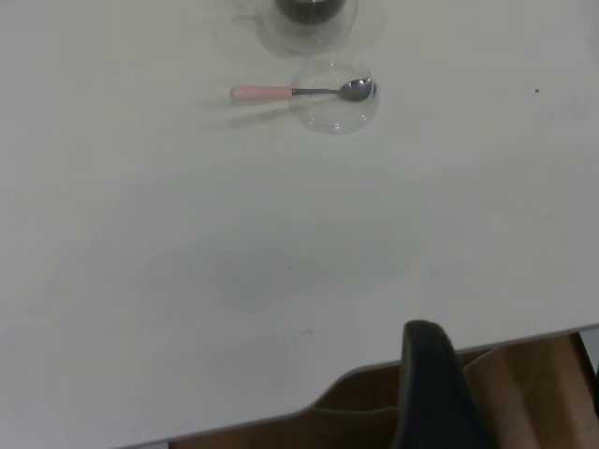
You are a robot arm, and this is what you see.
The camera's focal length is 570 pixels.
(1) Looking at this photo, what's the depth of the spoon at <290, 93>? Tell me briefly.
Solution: Its depth is about 57.5 centimetres.
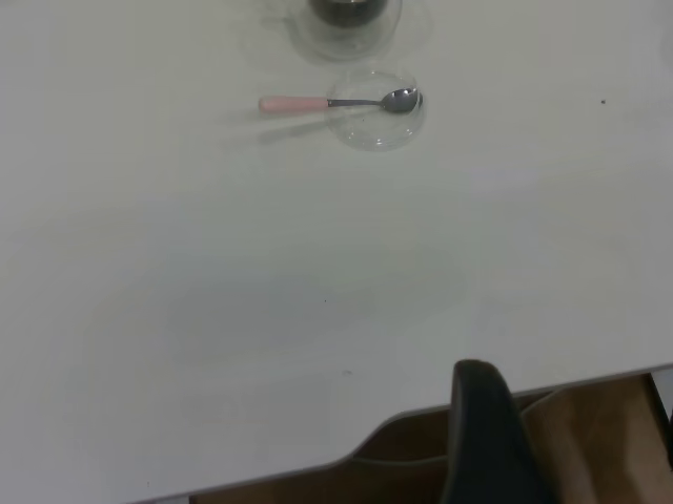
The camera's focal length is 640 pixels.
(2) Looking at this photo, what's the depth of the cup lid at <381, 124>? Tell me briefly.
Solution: Its depth is about 56.6 centimetres.
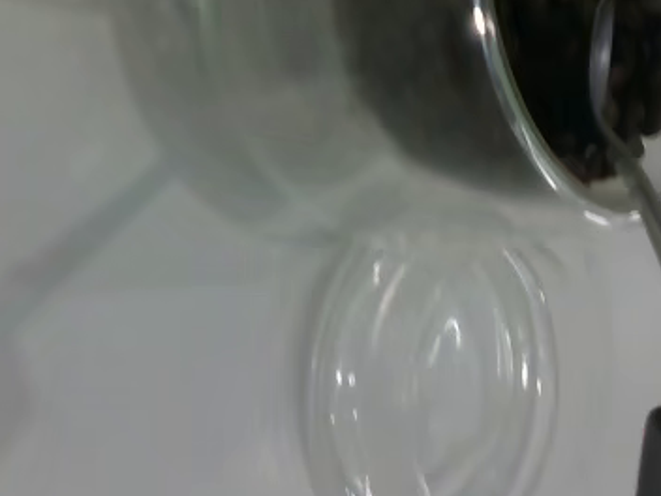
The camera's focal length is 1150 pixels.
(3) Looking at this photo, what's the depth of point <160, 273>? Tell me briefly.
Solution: Its depth is about 23.6 centimetres.
